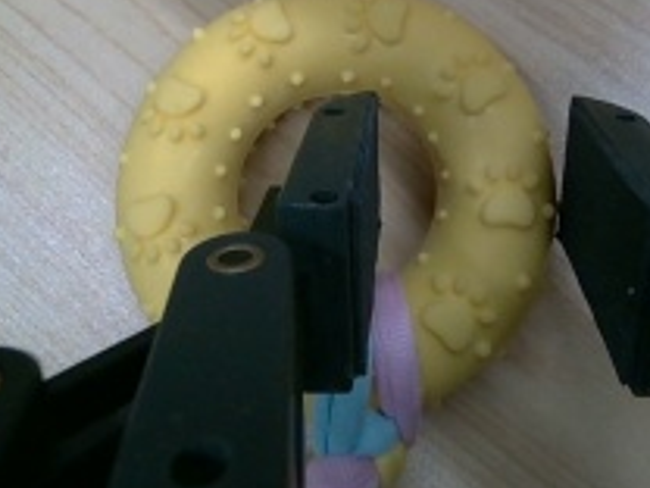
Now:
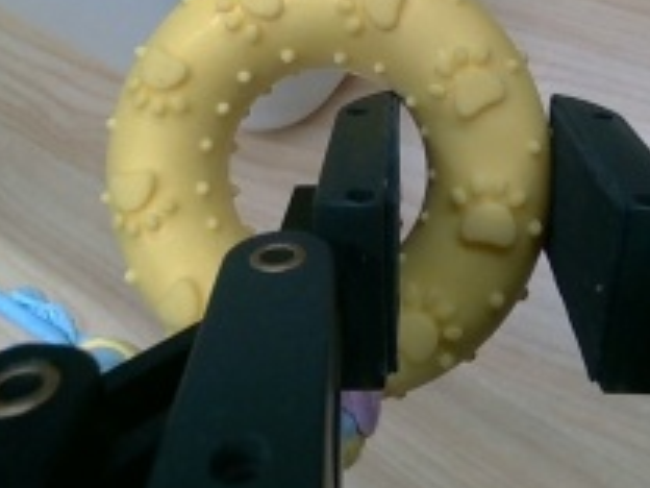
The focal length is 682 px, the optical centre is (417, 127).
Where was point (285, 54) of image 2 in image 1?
moved
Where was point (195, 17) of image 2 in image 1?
moved
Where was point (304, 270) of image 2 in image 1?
on the gripper
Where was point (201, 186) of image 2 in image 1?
moved
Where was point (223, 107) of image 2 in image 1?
moved
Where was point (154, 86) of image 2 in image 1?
moved
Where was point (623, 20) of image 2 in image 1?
out of view
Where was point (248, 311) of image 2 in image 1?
on the gripper
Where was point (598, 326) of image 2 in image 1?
on the gripper
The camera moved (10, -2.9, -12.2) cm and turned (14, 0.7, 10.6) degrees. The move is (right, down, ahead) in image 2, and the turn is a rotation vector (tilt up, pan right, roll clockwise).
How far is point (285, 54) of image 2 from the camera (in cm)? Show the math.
In image 1: it moved, so can't triangulate
Estimated depth ≈ 9.6 cm
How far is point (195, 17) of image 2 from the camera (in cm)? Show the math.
In image 1: it moved, so can't triangulate
Estimated depth ≈ 9.5 cm
